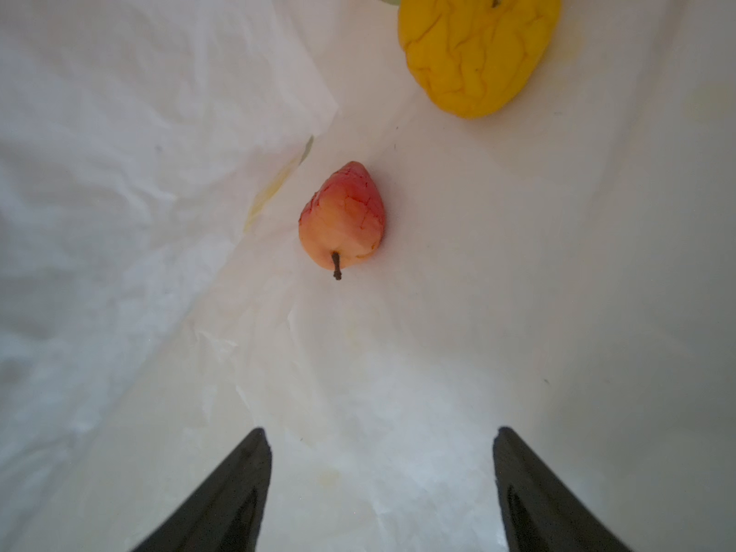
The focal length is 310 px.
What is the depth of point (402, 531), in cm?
15.7
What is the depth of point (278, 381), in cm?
27.3
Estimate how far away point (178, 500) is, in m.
0.371
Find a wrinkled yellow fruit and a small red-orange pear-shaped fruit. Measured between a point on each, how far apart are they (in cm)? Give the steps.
Wrinkled yellow fruit: pixel (474, 52), depth ≈ 12.7 cm
Small red-orange pear-shaped fruit: pixel (342, 217), depth ≈ 17.5 cm
Difference in the image plane ≈ 8.2 cm
Depth difference = 17.5 − 12.7 = 4.8 cm
Straight-line distance = √(difference in the image plane² + depth difference²) = √(8.2² + 4.8²) = 9.5 cm
